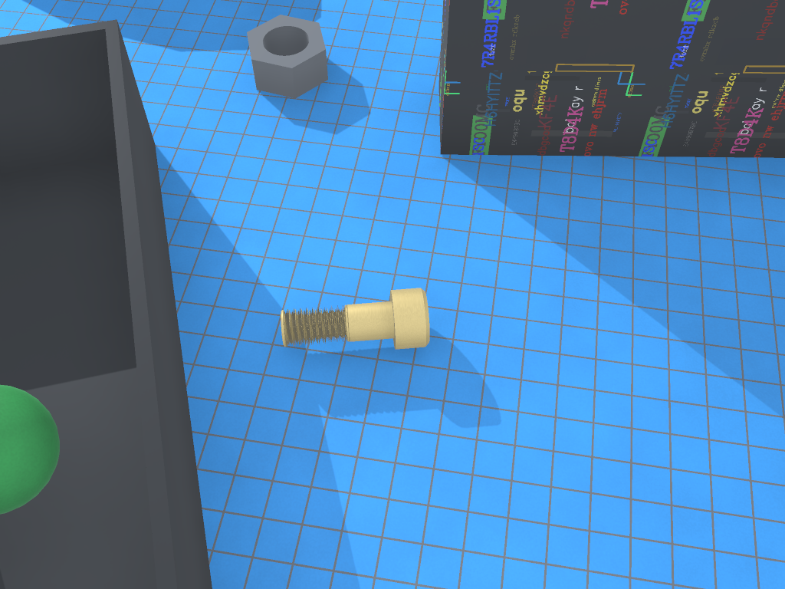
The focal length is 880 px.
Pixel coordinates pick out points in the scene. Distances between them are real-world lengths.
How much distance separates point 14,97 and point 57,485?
0.583ft

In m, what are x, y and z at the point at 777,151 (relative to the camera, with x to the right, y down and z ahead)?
(0.189, -0.070, 0.433)

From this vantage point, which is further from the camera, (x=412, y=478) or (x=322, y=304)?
(x=322, y=304)

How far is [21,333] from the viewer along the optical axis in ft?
1.23

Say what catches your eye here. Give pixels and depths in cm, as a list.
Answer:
- bolt (365, 321): 35.8 cm

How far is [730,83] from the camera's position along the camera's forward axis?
0.40m

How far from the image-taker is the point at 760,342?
37.5cm

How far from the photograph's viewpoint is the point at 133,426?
0.35 meters

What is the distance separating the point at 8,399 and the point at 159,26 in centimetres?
28.5

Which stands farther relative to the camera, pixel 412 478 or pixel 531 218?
pixel 531 218

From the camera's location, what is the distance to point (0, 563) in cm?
31.7

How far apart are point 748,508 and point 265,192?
25.2 centimetres

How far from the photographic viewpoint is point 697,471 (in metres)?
0.34

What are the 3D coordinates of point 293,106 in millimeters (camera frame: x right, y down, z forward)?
(-51, -98, 460)

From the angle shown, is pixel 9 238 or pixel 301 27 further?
pixel 301 27

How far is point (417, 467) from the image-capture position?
0.34 metres

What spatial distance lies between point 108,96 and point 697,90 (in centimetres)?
27.1

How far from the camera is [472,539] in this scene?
12.78 inches
